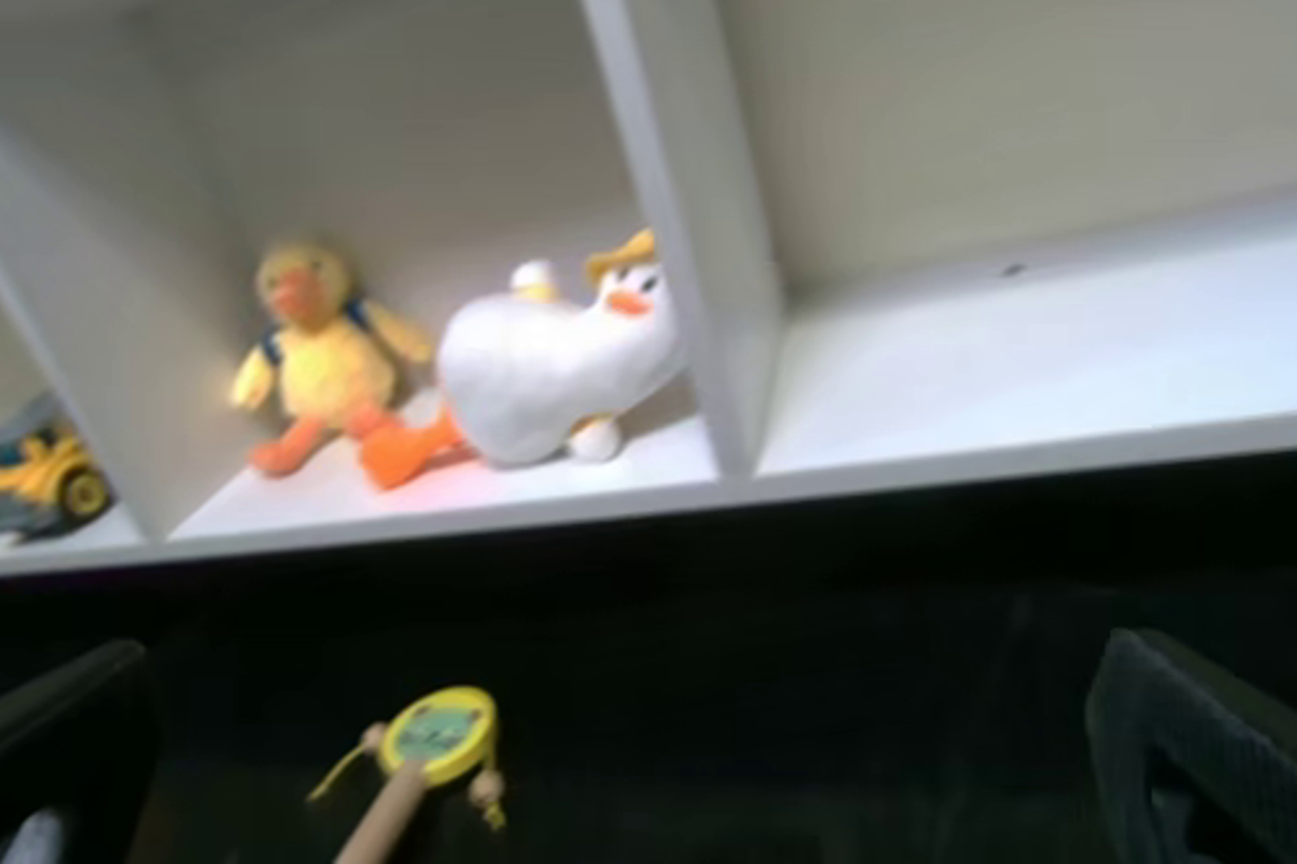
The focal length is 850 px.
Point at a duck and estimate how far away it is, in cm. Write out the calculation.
Pixel: (551, 361)
Edge pixels: (493, 297), (539, 459)
Span in the image = √((539 - 493)² + (459 - 297)²) = 168 px
Physical span ≈ 7.5 cm
Distance = focal length × physical span / span in the image = 850 × 7.5 / 168 = 37.9 cm
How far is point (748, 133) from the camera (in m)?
0.450
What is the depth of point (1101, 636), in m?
0.309
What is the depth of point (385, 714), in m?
0.402
